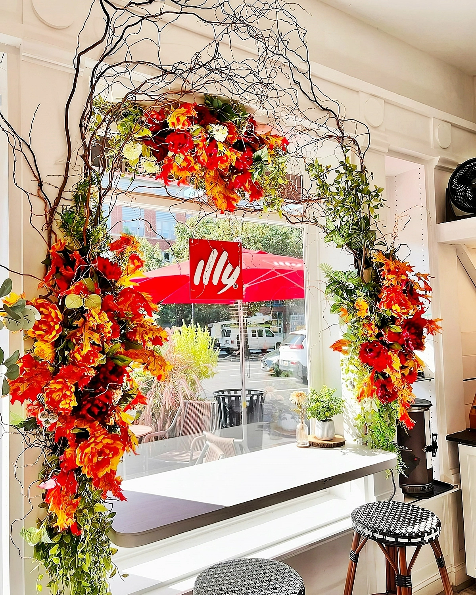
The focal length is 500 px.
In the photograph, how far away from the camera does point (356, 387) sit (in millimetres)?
2244

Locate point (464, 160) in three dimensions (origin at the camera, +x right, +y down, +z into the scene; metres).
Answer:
(1.37, -0.83, 2.99)

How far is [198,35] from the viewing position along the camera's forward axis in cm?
186

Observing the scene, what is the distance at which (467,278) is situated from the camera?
3.00 meters

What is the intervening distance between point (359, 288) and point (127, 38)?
135 cm

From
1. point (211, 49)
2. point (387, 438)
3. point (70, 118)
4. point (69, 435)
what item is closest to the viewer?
point (69, 435)

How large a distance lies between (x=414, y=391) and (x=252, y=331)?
1.10 meters

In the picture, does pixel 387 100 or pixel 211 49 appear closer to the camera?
pixel 211 49

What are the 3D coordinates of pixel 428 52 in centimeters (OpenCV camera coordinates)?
(108, -138, 279)

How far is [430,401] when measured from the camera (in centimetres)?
275

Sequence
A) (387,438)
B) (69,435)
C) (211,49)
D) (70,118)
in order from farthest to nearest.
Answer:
(387,438) → (211,49) → (70,118) → (69,435)

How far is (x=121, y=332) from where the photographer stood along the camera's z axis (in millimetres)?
1396

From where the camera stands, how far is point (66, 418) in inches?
50.6

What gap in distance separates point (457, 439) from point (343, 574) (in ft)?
3.11

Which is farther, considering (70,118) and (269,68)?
(269,68)

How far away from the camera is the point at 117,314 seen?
4.47 feet

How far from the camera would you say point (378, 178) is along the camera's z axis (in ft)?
8.18

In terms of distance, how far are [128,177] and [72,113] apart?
19.0 inches

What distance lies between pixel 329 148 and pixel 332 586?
79.8 inches

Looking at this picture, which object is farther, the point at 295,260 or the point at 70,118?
the point at 295,260

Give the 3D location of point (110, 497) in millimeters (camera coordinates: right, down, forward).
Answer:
(-475, 744, 1848)

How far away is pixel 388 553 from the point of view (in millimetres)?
1953

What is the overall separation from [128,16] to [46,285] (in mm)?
987
